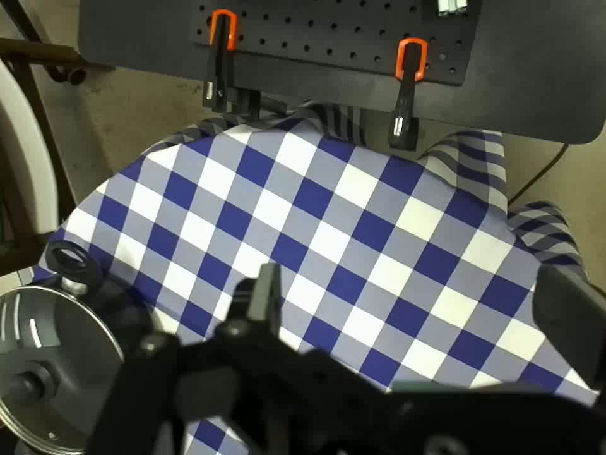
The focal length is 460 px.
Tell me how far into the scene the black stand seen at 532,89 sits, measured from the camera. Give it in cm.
Around 48.6 centimeters.
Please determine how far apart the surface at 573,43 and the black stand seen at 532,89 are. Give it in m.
The distance is about 0.056 meters.
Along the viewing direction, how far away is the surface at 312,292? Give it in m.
The depth is 0.620 meters.
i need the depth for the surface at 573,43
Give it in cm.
46.6 centimeters or so.
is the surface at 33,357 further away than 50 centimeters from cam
Yes.
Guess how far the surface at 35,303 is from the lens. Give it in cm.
It's about 65.7 centimeters away.
